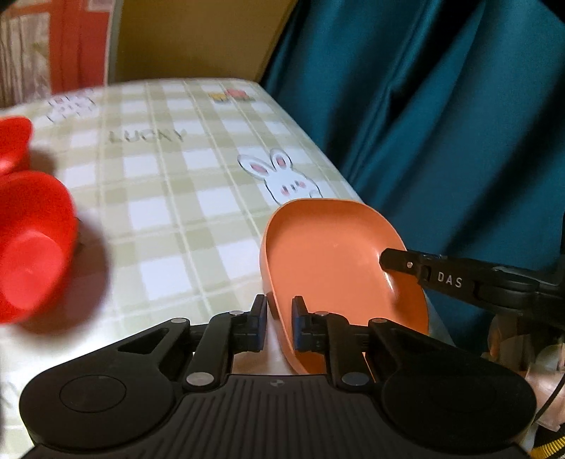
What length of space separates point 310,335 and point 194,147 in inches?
10.00

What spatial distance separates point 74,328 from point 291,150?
31.5 cm

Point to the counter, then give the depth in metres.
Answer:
(169, 212), 0.208 metres

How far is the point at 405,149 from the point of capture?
391 mm

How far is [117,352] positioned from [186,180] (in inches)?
8.05

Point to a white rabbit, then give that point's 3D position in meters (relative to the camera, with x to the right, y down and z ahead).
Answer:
[282,176], at (0.004, -0.068, 0.302)

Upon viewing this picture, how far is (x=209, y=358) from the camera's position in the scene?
67 mm

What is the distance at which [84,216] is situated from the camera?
17.0 centimetres

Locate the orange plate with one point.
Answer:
(332, 254)

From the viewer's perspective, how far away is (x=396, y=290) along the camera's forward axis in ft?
0.651

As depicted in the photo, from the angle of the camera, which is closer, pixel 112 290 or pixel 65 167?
pixel 112 290

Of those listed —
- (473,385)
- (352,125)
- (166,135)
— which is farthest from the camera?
(352,125)

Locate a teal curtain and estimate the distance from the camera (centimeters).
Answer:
(441, 123), 34.1 centimeters

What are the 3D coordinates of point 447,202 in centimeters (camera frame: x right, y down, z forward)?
(28.5, -5.6, 37.4)

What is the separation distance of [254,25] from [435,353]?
1.593ft

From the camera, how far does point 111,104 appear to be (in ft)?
0.831

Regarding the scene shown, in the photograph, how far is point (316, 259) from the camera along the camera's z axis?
0.200 metres

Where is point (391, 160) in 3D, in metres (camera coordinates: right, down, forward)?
(0.194, -0.129, 0.410)

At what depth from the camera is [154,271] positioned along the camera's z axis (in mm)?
167

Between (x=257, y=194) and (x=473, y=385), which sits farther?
(x=257, y=194)

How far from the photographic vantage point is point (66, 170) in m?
0.191
